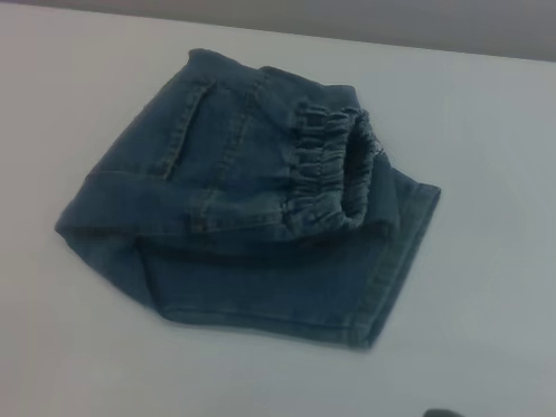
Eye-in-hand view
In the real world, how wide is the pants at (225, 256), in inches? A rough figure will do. ~11in.
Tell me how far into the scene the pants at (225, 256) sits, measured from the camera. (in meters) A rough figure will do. ~0.54m.
